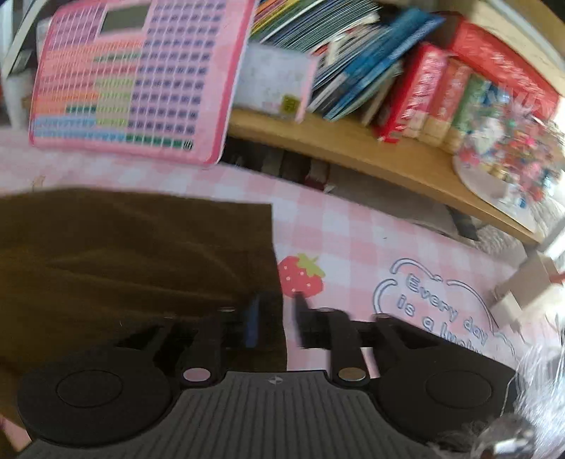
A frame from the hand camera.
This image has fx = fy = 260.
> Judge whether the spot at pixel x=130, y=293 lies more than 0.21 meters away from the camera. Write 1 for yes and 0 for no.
0
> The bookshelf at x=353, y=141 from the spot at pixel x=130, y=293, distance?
about 0.270 meters
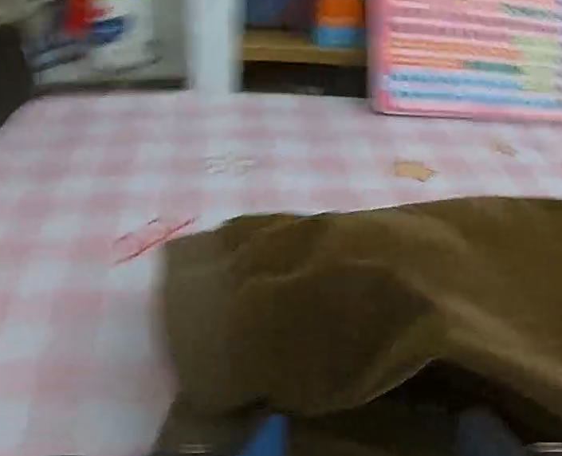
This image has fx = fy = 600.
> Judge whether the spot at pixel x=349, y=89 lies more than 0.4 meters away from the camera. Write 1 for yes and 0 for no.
1
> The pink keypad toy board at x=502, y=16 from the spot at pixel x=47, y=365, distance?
about 0.507 meters
